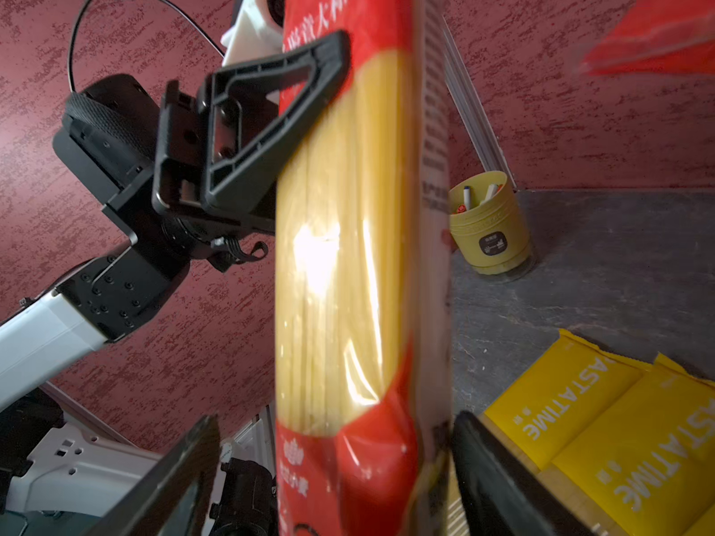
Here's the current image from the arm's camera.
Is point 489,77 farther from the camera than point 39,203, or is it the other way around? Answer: point 489,77
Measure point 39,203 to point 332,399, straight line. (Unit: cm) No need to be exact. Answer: about 66 cm
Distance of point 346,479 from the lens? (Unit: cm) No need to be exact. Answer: about 9 cm
